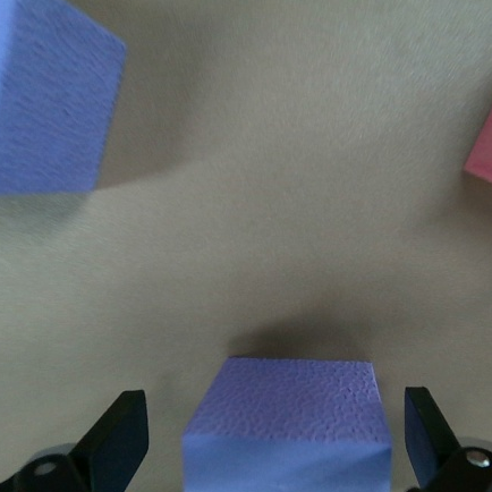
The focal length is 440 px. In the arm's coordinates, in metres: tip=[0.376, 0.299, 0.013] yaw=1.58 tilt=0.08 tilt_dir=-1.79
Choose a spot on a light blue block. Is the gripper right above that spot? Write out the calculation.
Light blue block: at (32, 70)
Where the gripper would land: (276, 397)
Error right in the picture ≈ -0.064 m
Error up in the picture ≈ 0.112 m
Picture right, in the arm's axes = (cos(yaw), sin(yaw)) = (cos(1.58), sin(1.58)) = (-0.009, 1.000)
Picture up, in the arm's axes = (-sin(yaw), cos(yaw)) = (-1.000, -0.009)
Move = error right · picture right + error up · picture up = -0.064 · (-0.009, 1.000) + 0.112 · (-1.000, -0.009) = (-0.111, -0.065) m
New position = tip + move = (0.376, 0.299) + (-0.111, -0.065) = (0.265, 0.234) m
Length of the move = √((-0.111)² + (-0.065)²) = 0.129 m
Lined up (within 0.02 m)? 0.129 ≥ 0.02, so no
